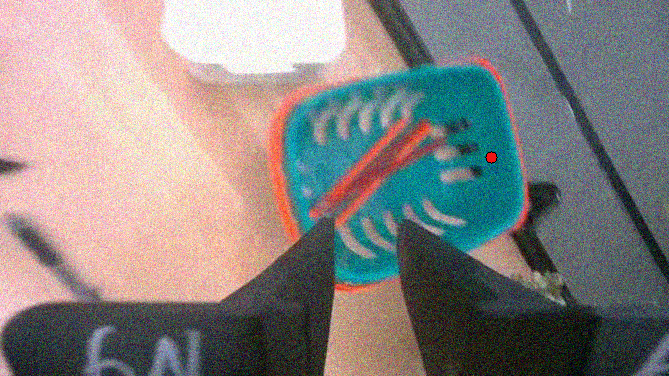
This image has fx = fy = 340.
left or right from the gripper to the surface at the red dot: Right.
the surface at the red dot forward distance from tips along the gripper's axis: 24.5 cm.
